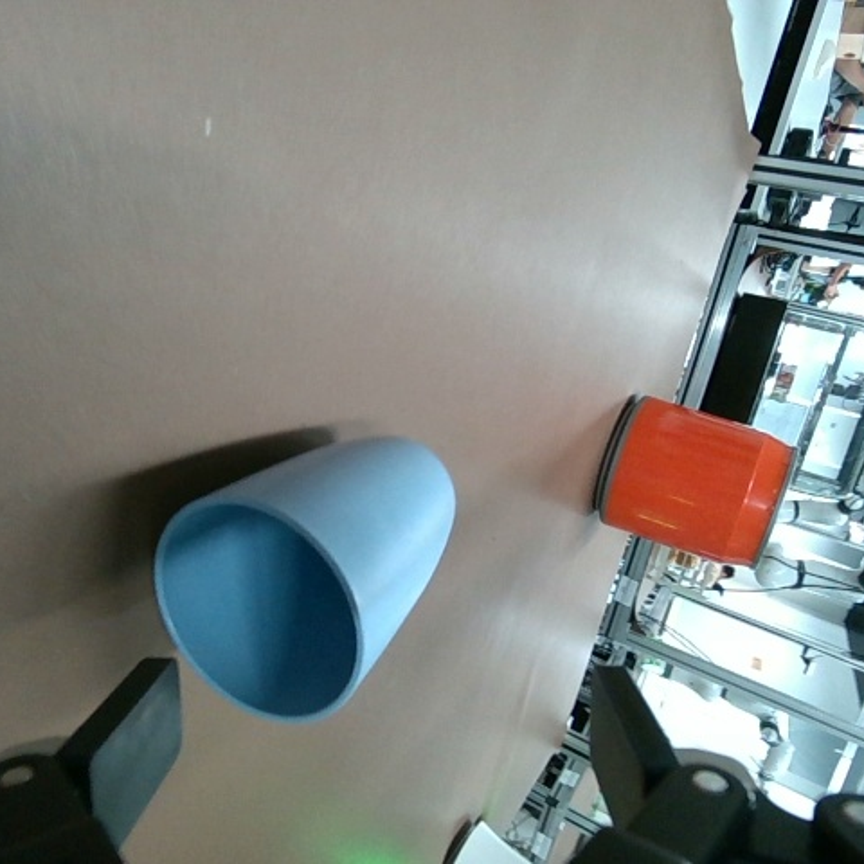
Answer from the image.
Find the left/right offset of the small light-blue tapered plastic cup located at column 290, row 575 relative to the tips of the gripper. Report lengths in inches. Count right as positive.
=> -1.7
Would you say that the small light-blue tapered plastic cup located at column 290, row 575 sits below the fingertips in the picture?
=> no
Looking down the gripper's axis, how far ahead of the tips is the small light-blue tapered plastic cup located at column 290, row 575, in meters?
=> 0.103
